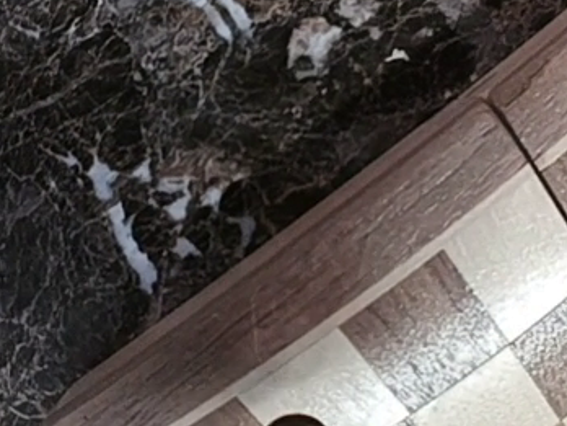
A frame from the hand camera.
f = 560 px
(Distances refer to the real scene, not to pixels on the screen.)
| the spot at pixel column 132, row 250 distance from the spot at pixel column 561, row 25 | 126 millimeters |
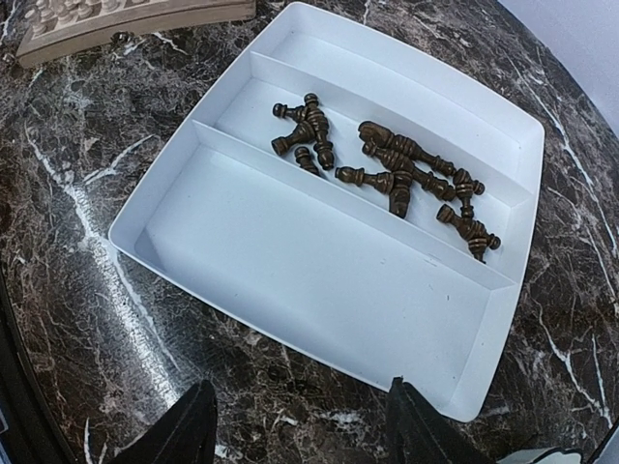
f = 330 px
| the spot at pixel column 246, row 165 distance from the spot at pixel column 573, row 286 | 315 millimeters |
